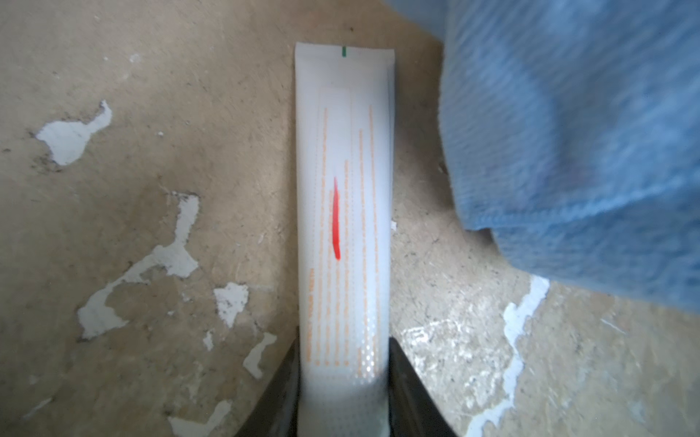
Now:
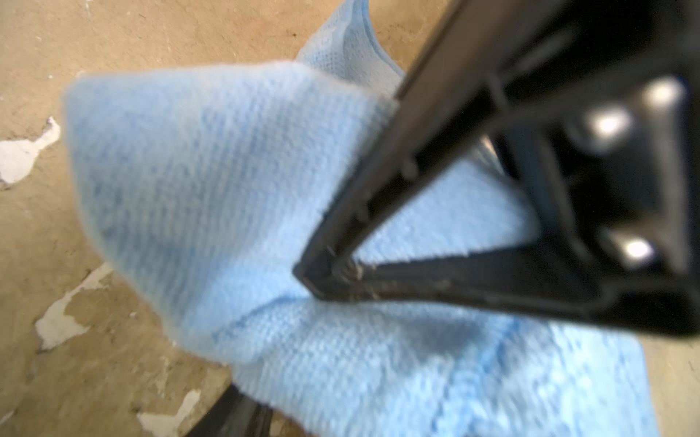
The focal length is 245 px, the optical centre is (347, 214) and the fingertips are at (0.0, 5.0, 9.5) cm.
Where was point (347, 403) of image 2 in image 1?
out of view
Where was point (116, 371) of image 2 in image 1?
[151, 369]
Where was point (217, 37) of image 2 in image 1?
[271, 27]
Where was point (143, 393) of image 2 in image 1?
[176, 396]
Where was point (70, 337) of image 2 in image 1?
[109, 328]
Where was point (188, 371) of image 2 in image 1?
[221, 379]
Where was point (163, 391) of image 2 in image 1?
[195, 397]
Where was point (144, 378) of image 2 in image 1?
[178, 381]
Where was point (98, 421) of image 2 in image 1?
[130, 419]
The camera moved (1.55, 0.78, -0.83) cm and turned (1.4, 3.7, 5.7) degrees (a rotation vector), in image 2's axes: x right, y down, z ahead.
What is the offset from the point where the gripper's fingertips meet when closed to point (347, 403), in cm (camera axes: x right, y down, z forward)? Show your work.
Same point in image 1: out of view, so can't triangulate
Depth ~ 4.9 cm
Right of the camera ~ 0.0 cm
Down from the camera ~ 3.6 cm
From the fingertips = (right, down, depth) - fingertips = (0.0, 3.6, 4.9) - (0.0, 5.0, 9.5) = (0.0, -1.4, -4.6) cm
Would the fingertips close on that exact spot? no
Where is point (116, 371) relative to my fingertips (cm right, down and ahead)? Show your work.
Same point in image 1: (151, 369)
Lens distortion: small
Corrected for the turn = (151, 369) rotated by (-1.4, -3.7, -5.7) degrees = (138, 407)
Shift in y = 407 - 371 = 36 px
Pixels from centre = 407 - 214 = 193 px
Depth = (focal length * move down - pixels from centre * move ahead) / shift = (245 * 0.78 - 193 * (-0.83)) / 36 = (191.1 - (-160.19)) / 36 = 351.29 / 36 = 9.8 cm
Right of the camera ~ -9.2 cm
Down from the camera ~ 5.9 cm
From the fingertips = (right, down, depth) - fingertips = (-9.2, 5.9, 9.8) - (0.0, 5.0, 9.5) = (-9.2, 0.9, 0.3) cm
Would the fingertips close on that exact spot? no
